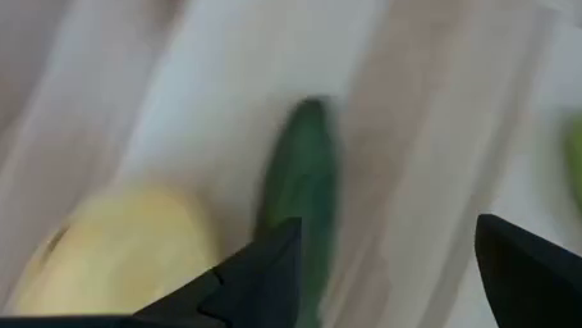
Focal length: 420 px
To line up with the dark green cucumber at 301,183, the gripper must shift left.
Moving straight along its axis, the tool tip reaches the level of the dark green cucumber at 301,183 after 7.9 centimetres.
